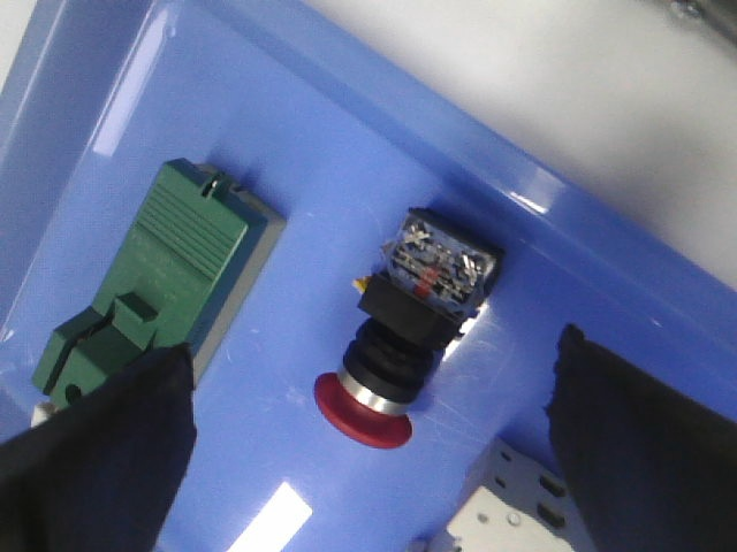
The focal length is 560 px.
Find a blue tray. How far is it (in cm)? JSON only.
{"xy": [288, 92], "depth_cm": 22.0}
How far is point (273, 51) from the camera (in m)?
0.212
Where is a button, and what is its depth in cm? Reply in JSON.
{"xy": [403, 335], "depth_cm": 18.3}
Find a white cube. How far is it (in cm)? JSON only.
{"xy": [507, 518], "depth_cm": 17.3}
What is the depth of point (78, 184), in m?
0.257
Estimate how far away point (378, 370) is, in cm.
18.6
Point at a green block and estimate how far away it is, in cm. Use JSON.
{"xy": [161, 276], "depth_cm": 21.4}
